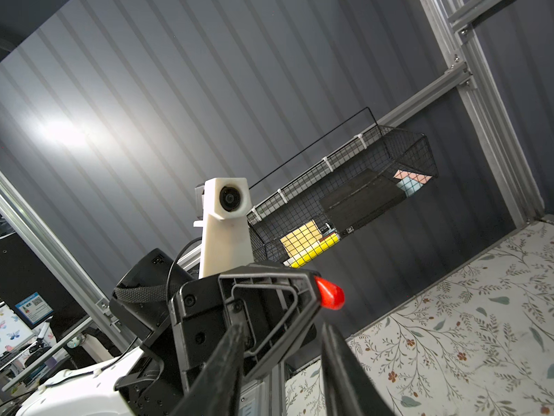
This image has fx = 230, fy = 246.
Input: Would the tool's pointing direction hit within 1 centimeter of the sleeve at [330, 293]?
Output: Nope
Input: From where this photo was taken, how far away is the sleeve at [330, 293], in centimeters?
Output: ~10.9 centimeters
